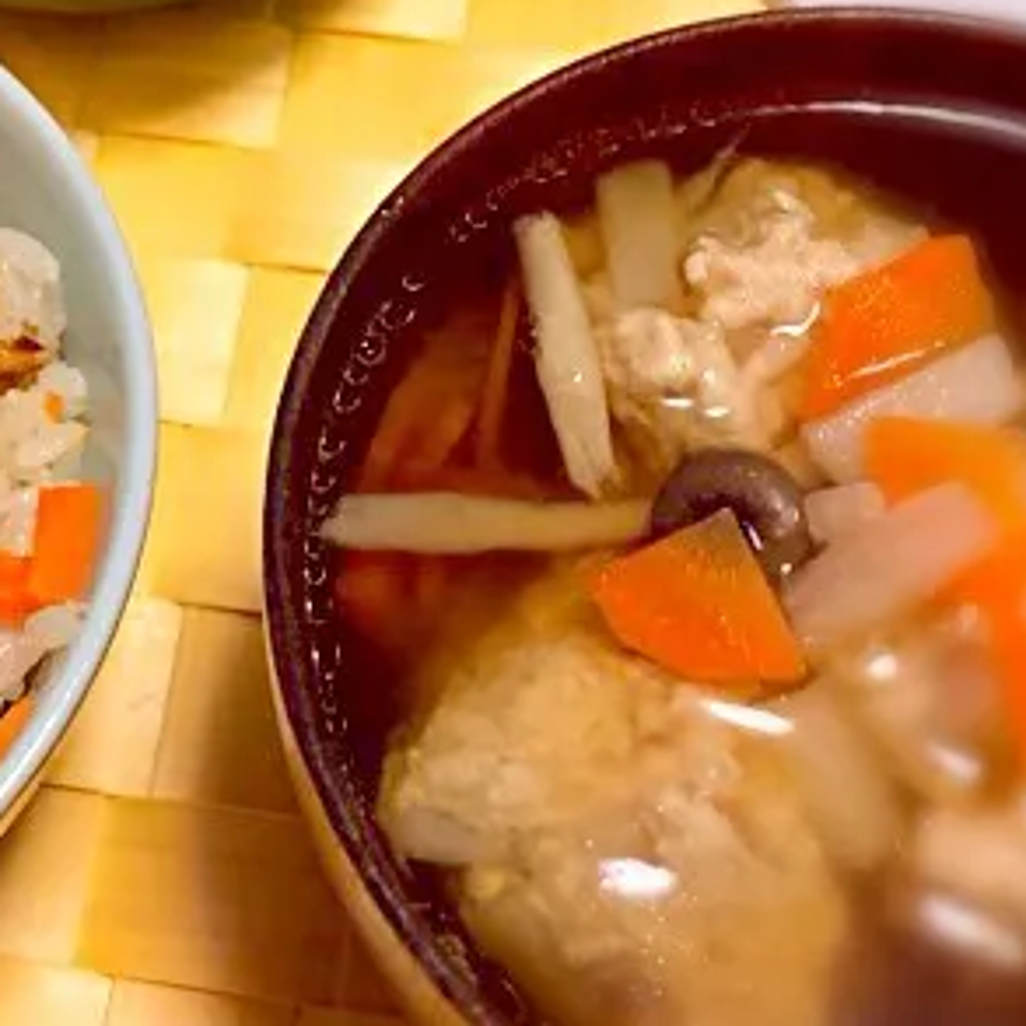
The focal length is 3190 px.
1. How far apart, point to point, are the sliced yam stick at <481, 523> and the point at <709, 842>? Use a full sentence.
The distance separating the sliced yam stick at <481, 523> and the point at <709, 842> is roughly 46 millimeters.
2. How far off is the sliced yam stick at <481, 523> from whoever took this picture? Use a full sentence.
Along the camera's viewing axis, the sliced yam stick at <481, 523> is 363 millimeters out.
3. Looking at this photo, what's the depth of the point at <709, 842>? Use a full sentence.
In this image, the depth of the point at <709, 842> is roughly 338 millimeters.
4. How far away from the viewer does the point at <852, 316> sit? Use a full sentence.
In camera coordinates, the point at <852, 316> has a depth of 366 millimeters.
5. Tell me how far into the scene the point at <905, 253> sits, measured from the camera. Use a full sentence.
The point at <905, 253> lies at roughly 370 millimeters from the camera.
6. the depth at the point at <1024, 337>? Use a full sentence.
From where the picture was taken, the point at <1024, 337> is about 365 millimeters away.
